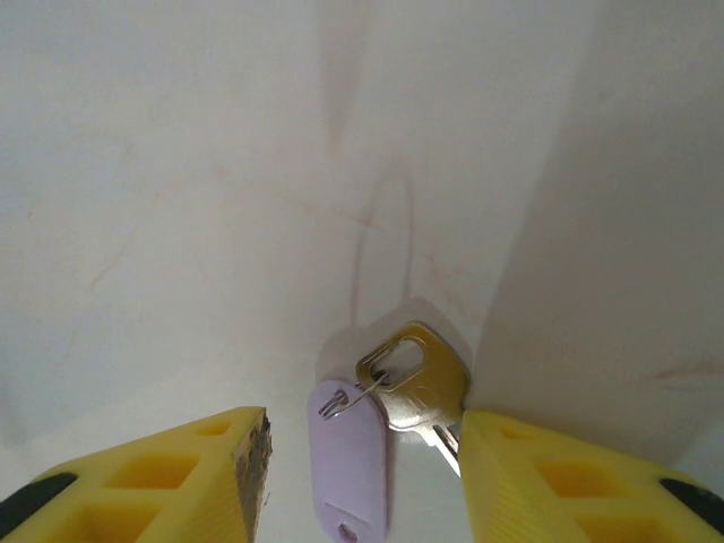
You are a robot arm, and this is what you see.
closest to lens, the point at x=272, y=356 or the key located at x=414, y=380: key located at x=414, y=380
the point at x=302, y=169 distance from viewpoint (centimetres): 10.5
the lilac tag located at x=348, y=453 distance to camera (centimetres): 11.2
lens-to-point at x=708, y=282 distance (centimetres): 7.0
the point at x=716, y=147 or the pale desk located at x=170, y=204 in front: point at x=716, y=147
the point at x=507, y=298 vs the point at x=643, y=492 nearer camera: point at x=643, y=492
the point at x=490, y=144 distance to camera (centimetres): 8.3
